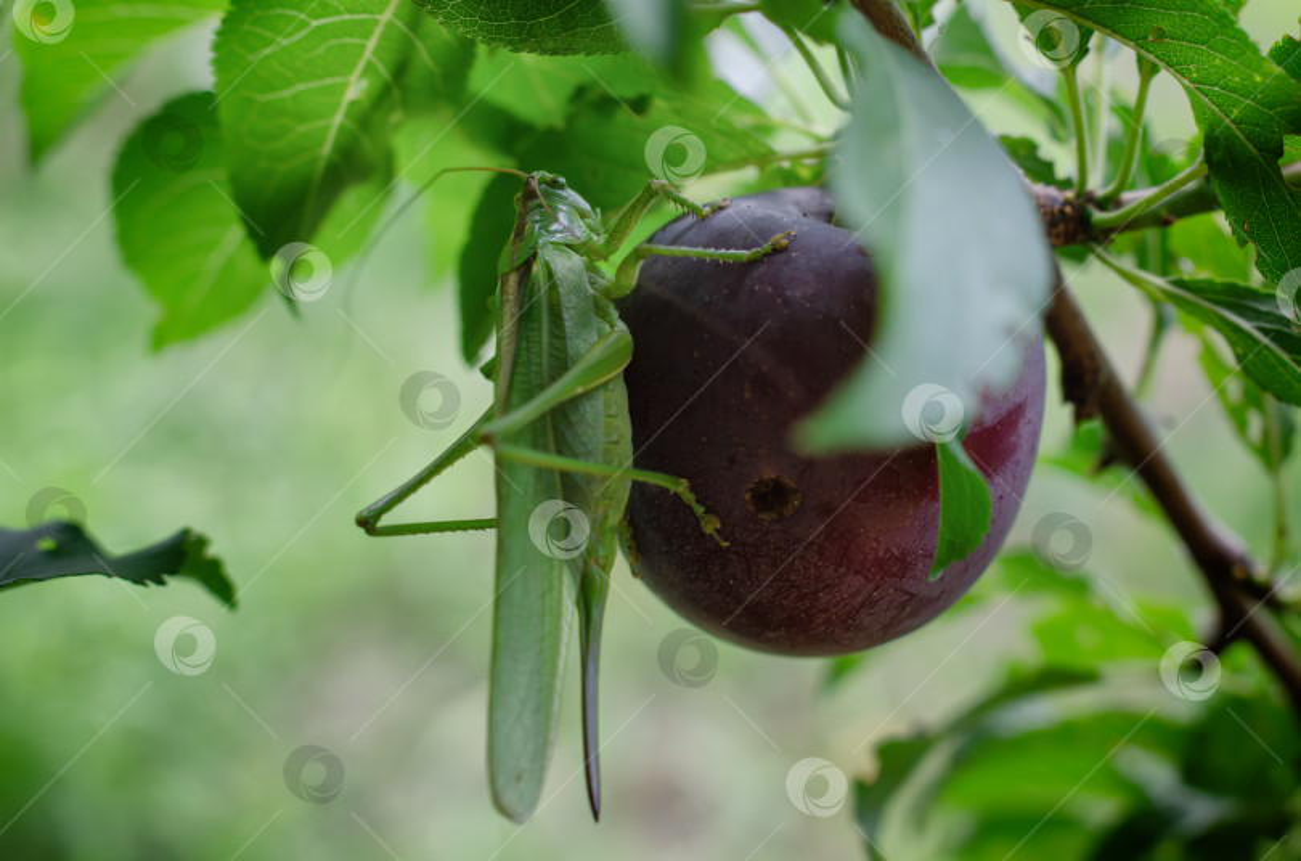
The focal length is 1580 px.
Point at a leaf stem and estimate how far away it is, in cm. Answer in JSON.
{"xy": [1133, 132], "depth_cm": 16.7}
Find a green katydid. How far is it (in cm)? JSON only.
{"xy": [554, 465], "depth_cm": 14.5}
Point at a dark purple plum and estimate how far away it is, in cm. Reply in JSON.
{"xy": [749, 461], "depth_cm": 13.8}
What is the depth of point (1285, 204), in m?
0.148
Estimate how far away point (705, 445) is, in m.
0.139
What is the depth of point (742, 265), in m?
0.141
